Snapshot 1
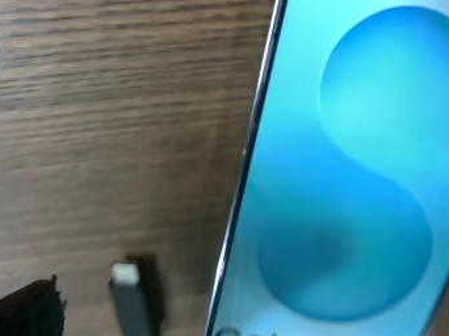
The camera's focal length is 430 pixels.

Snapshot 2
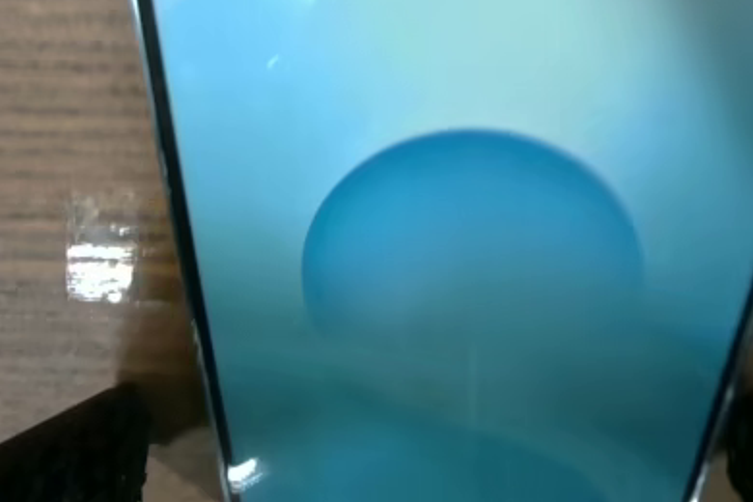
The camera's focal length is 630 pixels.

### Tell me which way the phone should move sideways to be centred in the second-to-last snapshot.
Left.

